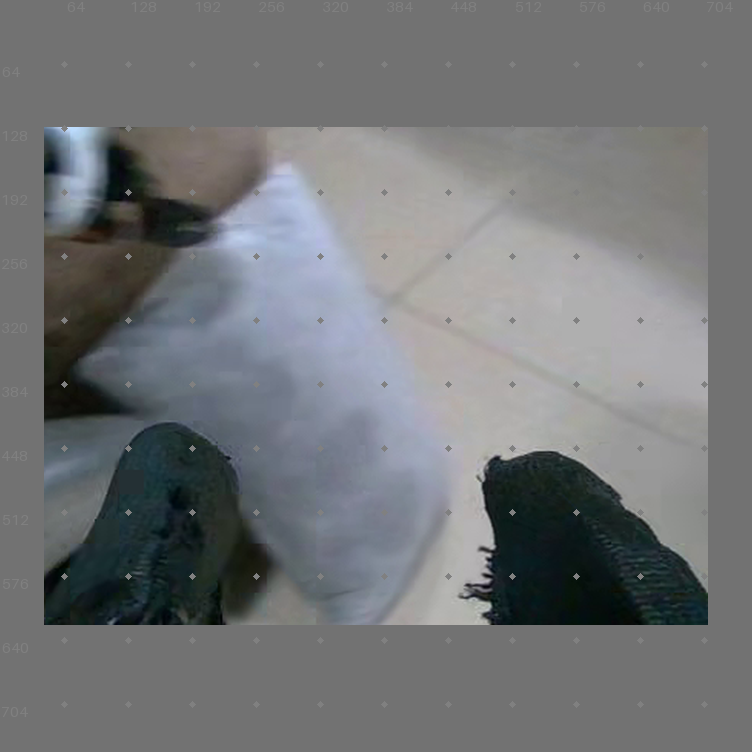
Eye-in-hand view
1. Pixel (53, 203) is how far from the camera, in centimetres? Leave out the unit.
28.0
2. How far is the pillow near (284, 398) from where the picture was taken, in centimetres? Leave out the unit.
48.9
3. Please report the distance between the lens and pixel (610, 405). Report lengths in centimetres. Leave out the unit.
86.8
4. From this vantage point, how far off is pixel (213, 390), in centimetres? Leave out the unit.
45.3
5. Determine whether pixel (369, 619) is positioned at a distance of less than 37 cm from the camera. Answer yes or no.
no
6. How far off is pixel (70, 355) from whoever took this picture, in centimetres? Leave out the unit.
45.6
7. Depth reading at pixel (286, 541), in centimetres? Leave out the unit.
53.4
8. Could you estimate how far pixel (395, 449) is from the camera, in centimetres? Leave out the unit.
58.9
